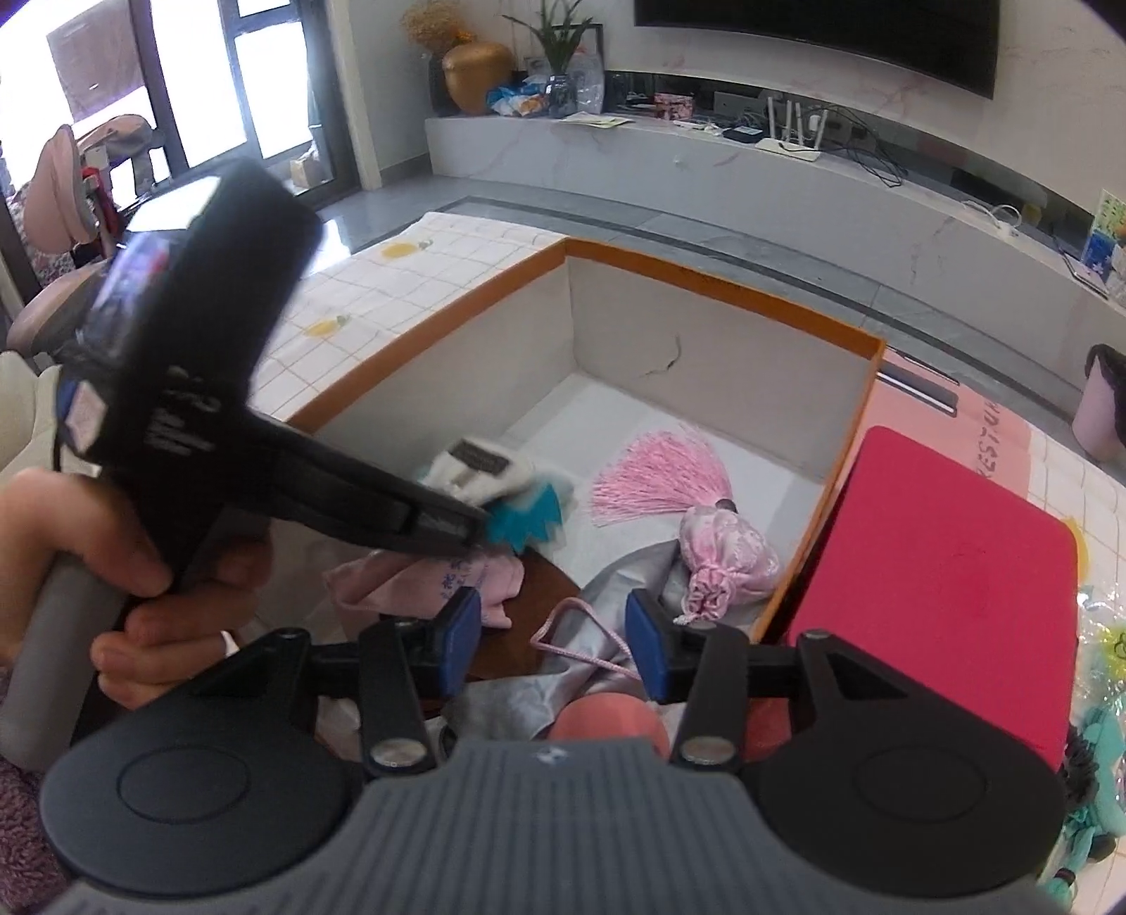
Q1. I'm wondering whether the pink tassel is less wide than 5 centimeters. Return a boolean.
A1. false

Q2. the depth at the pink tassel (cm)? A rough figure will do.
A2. 32 centimeters

